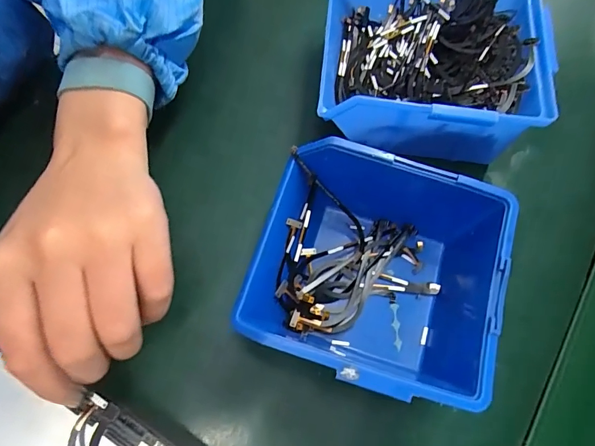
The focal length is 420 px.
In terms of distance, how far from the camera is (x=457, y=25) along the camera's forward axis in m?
0.280

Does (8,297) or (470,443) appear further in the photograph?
(470,443)

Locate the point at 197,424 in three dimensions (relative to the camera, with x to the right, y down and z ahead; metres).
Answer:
(-0.056, 0.113, 0.234)

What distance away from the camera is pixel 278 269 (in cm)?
23.8

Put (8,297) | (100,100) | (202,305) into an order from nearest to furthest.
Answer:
(8,297)
(100,100)
(202,305)

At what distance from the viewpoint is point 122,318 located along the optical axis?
0.577 ft

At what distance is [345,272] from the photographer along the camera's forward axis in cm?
26.2

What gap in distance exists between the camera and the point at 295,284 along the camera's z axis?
248mm

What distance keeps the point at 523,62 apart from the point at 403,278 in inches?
6.18

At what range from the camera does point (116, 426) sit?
0.206 m

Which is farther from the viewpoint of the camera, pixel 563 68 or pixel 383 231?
pixel 563 68

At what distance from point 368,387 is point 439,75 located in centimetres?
20.4

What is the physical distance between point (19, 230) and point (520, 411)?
28.1cm

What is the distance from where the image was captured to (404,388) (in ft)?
0.614

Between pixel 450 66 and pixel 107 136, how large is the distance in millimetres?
216

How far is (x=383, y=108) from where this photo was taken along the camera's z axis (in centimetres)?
24.3

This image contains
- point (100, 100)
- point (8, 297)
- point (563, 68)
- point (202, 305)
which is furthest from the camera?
point (563, 68)

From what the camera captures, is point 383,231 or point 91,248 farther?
point 383,231

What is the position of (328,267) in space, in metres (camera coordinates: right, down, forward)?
(0.019, 0.028, 0.259)

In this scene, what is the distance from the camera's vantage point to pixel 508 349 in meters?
0.256

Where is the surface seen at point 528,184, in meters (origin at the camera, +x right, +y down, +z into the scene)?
(0.169, -0.029, 0.306)

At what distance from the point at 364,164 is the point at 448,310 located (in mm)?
108

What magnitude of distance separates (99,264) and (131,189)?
3.8 cm
